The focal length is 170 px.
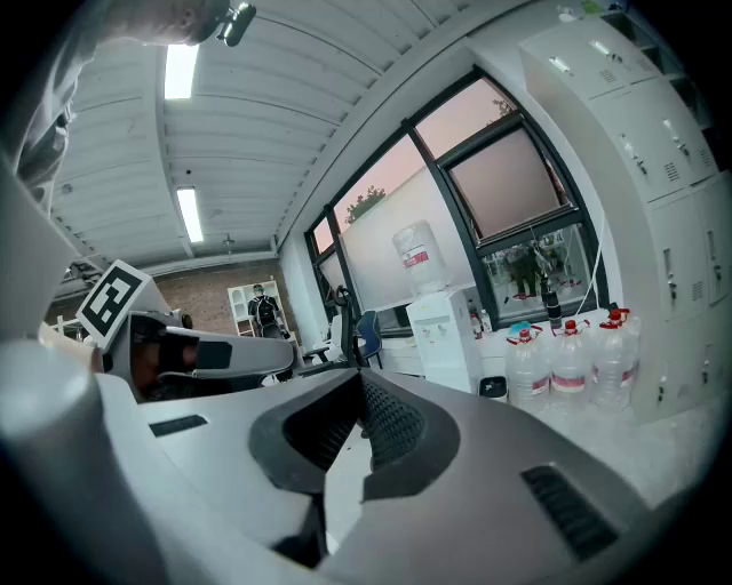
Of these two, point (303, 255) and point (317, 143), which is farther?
point (303, 255)

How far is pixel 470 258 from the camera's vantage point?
1260mm

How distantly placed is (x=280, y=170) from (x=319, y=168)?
1.756 feet

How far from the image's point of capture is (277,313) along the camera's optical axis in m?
2.78

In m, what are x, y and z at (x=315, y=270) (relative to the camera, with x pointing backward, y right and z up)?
(-3.451, -0.999, 0.376)

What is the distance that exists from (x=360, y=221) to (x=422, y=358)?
6.215 ft

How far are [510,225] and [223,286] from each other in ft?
14.94

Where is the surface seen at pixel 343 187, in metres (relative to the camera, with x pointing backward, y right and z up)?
(-2.398, -0.307, 1.530)

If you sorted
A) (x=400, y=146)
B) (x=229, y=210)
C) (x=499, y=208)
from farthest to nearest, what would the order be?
(x=229, y=210), (x=400, y=146), (x=499, y=208)

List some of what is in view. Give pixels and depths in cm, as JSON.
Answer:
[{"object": "dispenser", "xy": [445, 337], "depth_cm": 93.6}]

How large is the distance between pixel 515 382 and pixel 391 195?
79.04 inches

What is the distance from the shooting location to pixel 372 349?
1.77m

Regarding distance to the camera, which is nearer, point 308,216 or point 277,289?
point 308,216

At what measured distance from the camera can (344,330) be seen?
128.0cm

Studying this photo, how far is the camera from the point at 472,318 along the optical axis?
118.0 centimetres

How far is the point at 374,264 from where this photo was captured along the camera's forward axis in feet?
7.30

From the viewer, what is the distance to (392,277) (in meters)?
2.04

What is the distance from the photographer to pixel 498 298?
123.5cm
